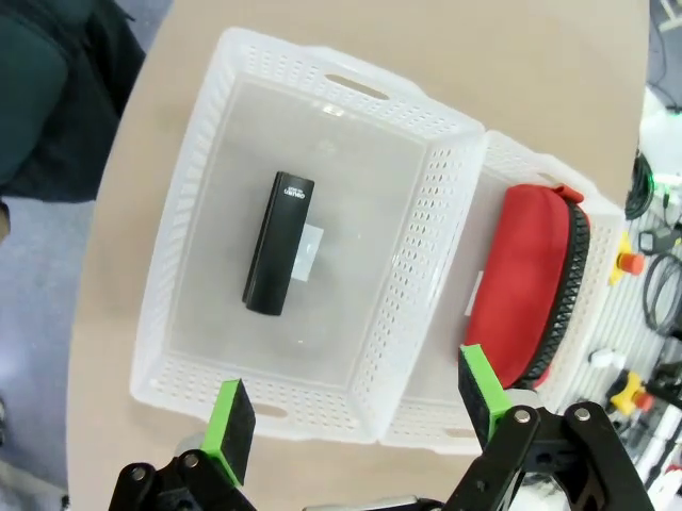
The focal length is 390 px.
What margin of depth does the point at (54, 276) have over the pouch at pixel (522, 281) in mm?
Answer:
roughly 697 mm
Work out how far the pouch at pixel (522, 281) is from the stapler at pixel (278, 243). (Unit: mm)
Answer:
roughly 223 mm
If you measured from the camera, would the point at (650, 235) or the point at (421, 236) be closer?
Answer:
the point at (421, 236)
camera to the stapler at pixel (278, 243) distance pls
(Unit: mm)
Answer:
roughly 291 mm
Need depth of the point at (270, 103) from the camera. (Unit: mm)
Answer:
roughly 309 mm
